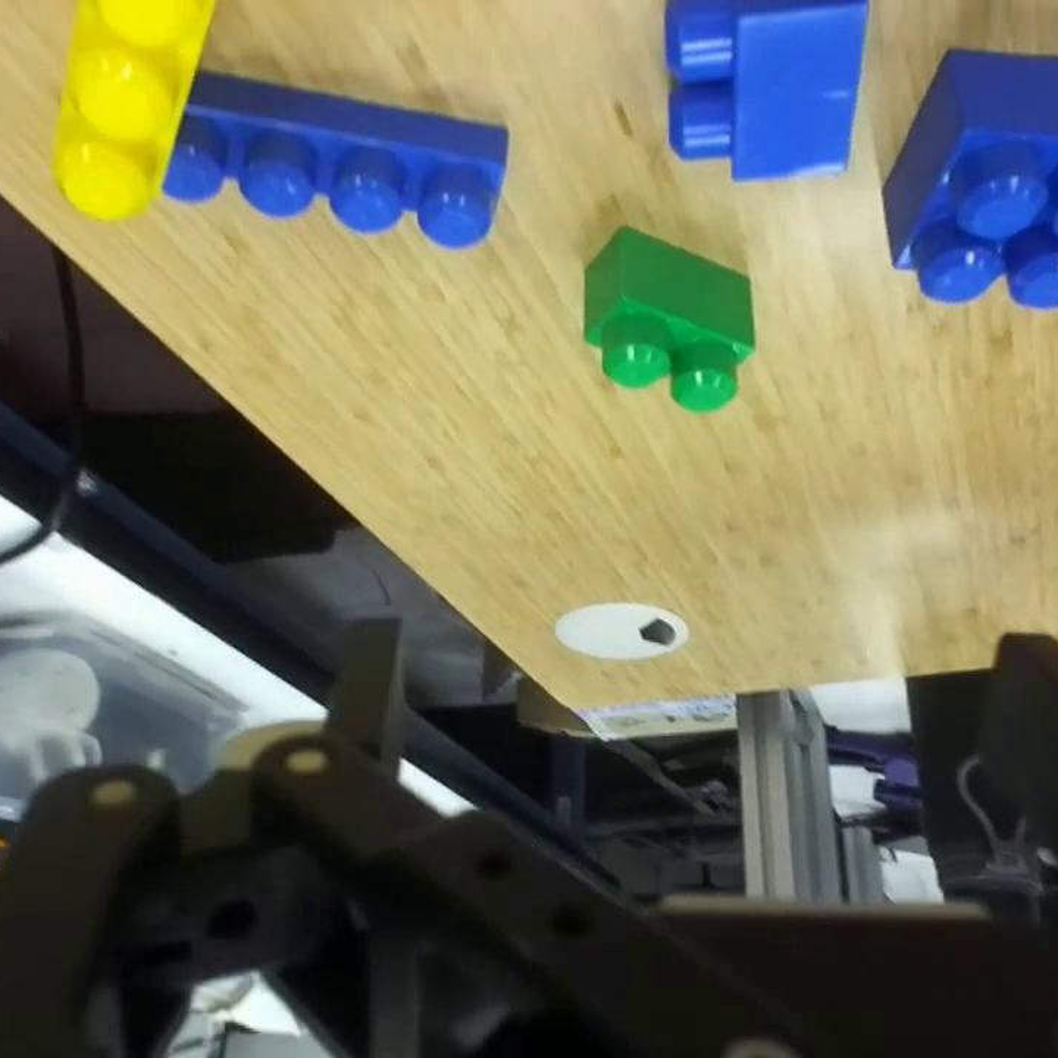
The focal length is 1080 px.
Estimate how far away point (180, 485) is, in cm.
111.0
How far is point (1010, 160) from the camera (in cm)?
33.8
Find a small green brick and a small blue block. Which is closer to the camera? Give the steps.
Small green brick: pixel (667, 303), depth: about 42.3 cm
Small blue block: pixel (394, 159), depth: about 38.3 cm
Compare the depths: 38.3 < 42.3
Answer: small blue block
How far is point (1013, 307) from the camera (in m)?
0.458
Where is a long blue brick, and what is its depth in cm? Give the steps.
Location: (760, 53)
Edge pixels: (672, 90), (857, 90)
Size in pixels = 857 - 672 = 185 px
True size: about 5.7 cm
Depth = focal length * true size / size in pixels = 1080 * 5.7 / 185 = 33.3 cm
